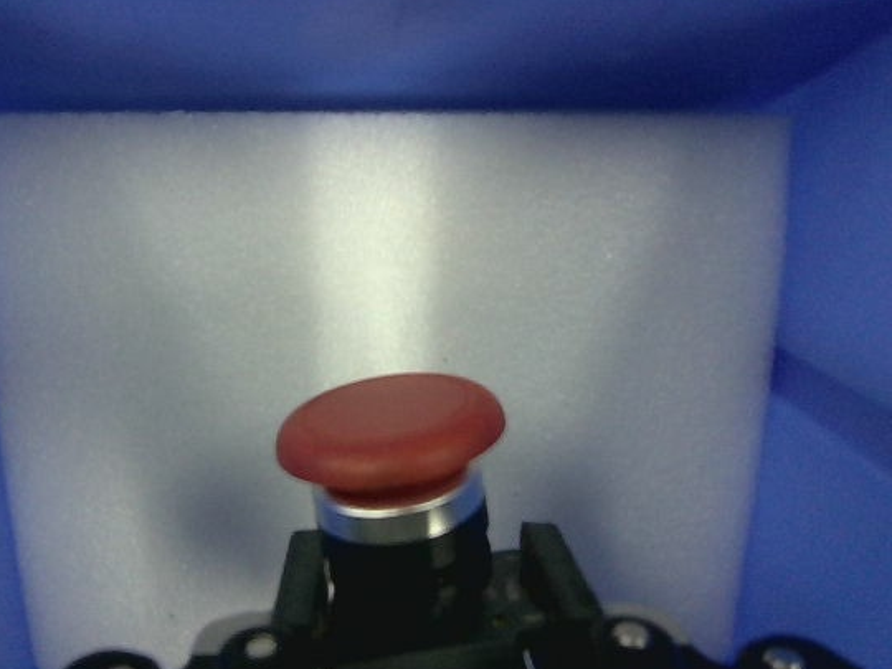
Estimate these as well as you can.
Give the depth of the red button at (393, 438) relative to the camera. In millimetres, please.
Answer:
Roughly 132 millimetres from the viewpoint.
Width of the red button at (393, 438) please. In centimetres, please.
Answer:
Maybe 4.1 centimetres.
